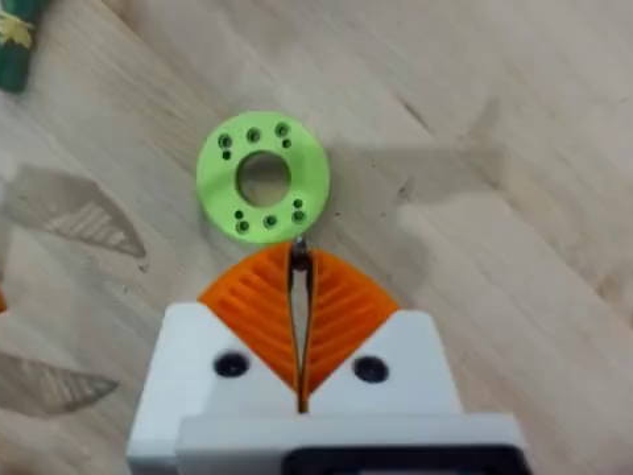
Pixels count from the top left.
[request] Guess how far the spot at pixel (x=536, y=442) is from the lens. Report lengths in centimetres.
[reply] 37.6 centimetres
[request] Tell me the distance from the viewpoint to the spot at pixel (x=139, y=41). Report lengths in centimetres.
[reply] 31.6 centimetres
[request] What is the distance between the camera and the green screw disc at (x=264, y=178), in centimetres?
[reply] 33.2 centimetres
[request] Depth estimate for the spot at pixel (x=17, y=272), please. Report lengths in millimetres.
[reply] 336 millimetres
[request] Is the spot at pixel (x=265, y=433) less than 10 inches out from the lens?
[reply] yes
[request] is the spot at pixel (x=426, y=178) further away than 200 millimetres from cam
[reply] yes
